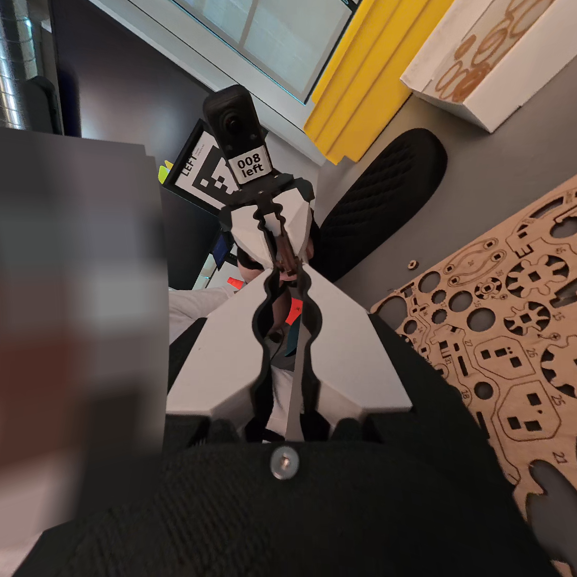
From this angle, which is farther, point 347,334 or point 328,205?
point 328,205

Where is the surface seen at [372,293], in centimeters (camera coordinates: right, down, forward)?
(7.5, 0.5, 22.1)

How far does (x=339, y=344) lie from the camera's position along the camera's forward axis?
0.083 m

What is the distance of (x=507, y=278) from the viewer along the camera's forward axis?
12.5 cm

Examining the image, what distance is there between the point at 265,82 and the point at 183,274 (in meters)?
1.925

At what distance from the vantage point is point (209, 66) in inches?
88.61

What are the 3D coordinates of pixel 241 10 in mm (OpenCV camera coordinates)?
(-384, -2291, 2058)

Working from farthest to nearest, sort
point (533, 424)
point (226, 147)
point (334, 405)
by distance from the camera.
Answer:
point (226, 147) → point (533, 424) → point (334, 405)

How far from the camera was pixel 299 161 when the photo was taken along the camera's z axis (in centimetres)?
262.2

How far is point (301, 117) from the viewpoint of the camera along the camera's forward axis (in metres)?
2.458

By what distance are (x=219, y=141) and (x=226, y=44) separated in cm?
282.2

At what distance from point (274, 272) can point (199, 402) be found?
73 mm

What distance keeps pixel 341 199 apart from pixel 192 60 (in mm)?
2815

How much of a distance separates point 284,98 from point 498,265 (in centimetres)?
287.3

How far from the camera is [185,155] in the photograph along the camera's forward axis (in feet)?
2.478

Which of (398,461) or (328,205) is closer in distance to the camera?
(398,461)

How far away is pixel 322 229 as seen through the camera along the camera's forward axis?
1.167ft

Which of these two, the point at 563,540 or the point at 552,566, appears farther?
the point at 563,540

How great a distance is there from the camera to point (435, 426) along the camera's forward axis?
6.0 cm

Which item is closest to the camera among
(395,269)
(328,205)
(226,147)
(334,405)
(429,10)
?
(334,405)

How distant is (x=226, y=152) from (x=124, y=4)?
3043 mm

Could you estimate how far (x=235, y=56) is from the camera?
2.205 meters

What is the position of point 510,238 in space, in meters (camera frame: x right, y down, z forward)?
(0.118, -0.027, 0.132)
